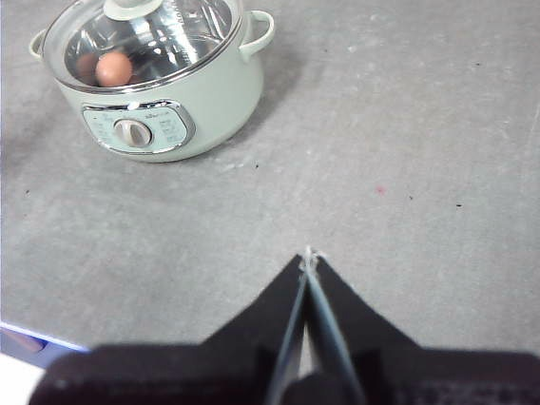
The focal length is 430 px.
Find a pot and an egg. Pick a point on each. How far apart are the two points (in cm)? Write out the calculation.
Pot: at (150, 56), depth ≈ 59.5 cm
Egg: at (115, 68), depth ≈ 56.1 cm
Offset in the image plane ≈ 4.2 cm
Depth offset = 59.5 − 56.1 = 3.4 cm
Distance = √(offset in the image plane² + depth offset²) = √(4.2² + 3.4²) = 5.4 cm
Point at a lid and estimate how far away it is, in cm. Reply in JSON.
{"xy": [148, 26], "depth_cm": 56.7}
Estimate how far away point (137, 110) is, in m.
0.46
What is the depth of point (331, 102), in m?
0.60
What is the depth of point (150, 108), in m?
0.46
